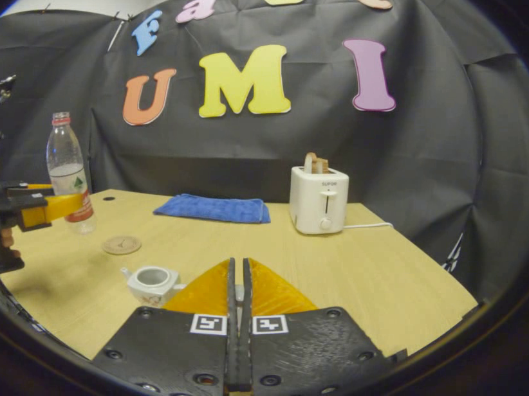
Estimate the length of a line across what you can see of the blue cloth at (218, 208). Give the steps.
Physical span ≈ 35.8 cm
Endpoints: (163, 204), (268, 212)
Apparent span = √((268 − 163)² + (212 − 204)²) = 105 px
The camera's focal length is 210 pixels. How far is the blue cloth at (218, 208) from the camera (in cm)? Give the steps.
Distance from the camera = focal length × physical span / apparent span = 210 × 35.8 / 105 = 71.6 cm
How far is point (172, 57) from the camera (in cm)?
86.0
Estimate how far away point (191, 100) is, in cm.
84.1
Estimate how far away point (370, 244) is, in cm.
40.7
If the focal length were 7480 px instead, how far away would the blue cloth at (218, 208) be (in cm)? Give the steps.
Distance from the camera = focal length × physical span / apparent span = 7480 × 35.8 / 105 = 2550.3 cm
